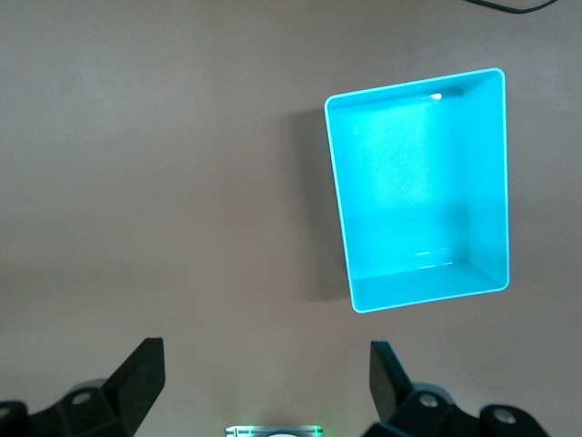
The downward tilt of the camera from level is 77°.
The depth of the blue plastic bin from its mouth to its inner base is 0.108 m.
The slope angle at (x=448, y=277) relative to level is 89°.
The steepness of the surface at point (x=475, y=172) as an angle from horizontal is 90°.
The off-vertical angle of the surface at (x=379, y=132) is 90°.
